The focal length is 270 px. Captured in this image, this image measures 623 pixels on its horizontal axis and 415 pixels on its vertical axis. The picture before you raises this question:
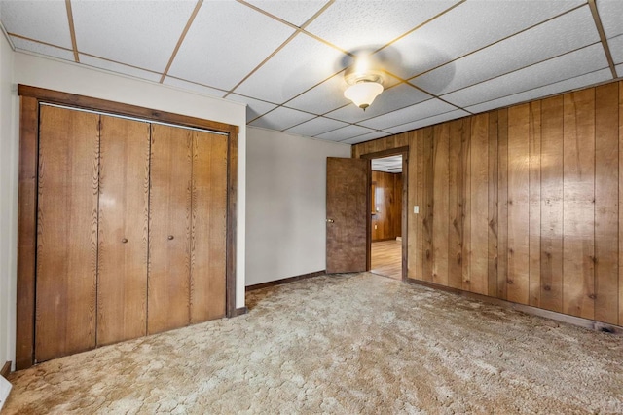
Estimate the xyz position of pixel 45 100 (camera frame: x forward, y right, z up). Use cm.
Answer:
(217, -218, 87)

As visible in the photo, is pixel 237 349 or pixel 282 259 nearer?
pixel 237 349

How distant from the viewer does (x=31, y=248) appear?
6.90 ft

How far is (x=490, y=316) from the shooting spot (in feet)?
10.1

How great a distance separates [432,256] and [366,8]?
352cm

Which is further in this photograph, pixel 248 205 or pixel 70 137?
pixel 248 205

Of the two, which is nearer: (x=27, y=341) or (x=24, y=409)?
(x=24, y=409)

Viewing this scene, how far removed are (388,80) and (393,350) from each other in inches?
98.3

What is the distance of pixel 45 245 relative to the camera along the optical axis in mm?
2170

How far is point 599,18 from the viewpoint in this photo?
1739 millimetres

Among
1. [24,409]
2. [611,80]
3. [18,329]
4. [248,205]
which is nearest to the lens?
[24,409]

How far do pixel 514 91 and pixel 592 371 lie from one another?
2629mm

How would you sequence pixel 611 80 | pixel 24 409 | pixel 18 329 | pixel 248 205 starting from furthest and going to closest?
pixel 248 205, pixel 611 80, pixel 18 329, pixel 24 409

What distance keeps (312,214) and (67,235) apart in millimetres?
3329

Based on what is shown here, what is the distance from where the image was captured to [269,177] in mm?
4289

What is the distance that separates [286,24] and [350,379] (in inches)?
99.7

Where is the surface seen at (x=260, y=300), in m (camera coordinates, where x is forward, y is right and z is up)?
(3.59, -0.69, -1.26)

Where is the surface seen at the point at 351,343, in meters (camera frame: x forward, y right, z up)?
(2.46, 0.38, -1.26)

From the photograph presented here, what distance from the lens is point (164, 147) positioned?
2.67 m

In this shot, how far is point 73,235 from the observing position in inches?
89.5

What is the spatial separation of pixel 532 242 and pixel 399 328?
1.94m

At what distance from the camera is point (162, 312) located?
268 cm

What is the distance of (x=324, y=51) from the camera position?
2.06 metres
